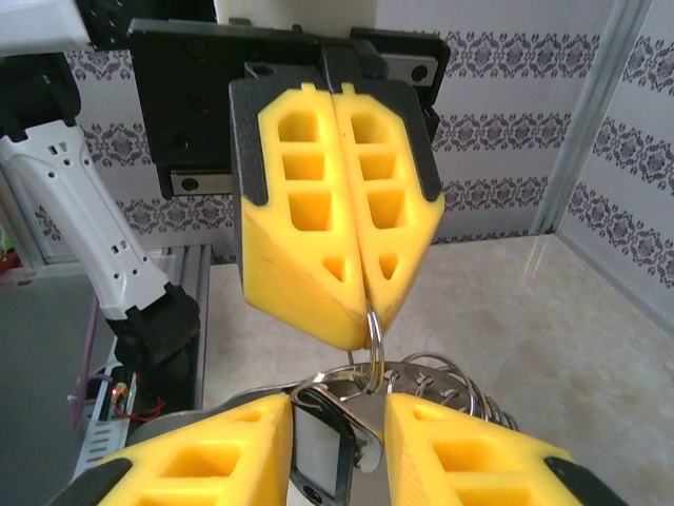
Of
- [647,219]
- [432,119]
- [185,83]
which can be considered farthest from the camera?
[647,219]

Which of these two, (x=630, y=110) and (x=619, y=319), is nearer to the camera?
(x=619, y=319)

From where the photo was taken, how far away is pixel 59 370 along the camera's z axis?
1.787 feet

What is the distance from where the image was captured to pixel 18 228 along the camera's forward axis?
67.6 cm

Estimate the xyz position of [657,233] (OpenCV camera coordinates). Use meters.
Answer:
(0.543, -0.041, 0.694)

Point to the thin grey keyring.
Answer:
[373,329]

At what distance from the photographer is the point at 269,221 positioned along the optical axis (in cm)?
9.2

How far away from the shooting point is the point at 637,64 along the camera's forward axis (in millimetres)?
703

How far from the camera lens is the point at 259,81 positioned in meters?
0.108

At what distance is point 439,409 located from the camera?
0.264 ft

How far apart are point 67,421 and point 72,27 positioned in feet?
1.449

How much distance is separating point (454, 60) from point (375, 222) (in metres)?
0.689

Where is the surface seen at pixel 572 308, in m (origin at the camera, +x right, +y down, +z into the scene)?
(0.393, 0.085, 0.687)

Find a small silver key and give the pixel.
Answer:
(363,438)

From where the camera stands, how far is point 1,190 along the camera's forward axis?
25.15 inches

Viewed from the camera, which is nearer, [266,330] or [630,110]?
[266,330]

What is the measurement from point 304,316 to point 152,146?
0.079 m

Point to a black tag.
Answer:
[319,452]

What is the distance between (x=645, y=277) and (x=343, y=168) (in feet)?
2.715

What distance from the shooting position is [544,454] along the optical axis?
6.4cm
